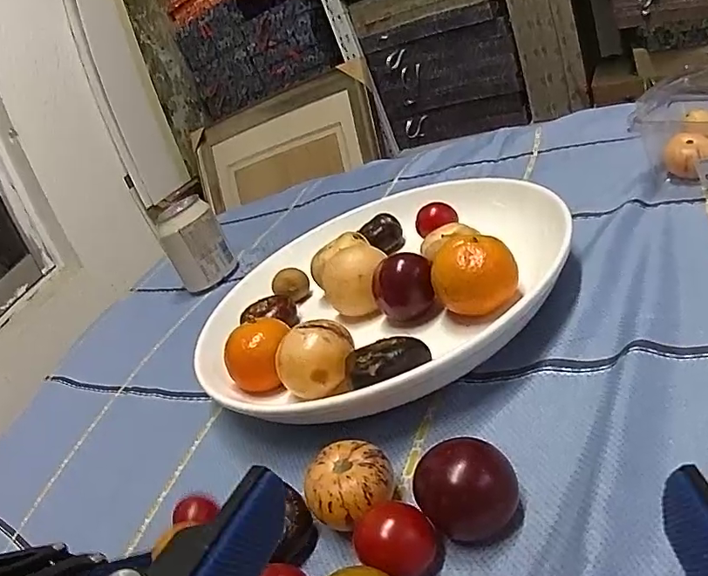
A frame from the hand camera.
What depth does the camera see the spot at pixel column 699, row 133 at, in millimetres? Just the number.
340

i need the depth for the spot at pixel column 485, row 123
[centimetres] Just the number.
135.6

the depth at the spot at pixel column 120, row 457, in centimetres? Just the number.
35.4

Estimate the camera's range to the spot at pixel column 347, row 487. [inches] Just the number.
7.9

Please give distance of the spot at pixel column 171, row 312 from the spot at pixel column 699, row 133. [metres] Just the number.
0.529

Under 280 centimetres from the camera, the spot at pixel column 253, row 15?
Yes.

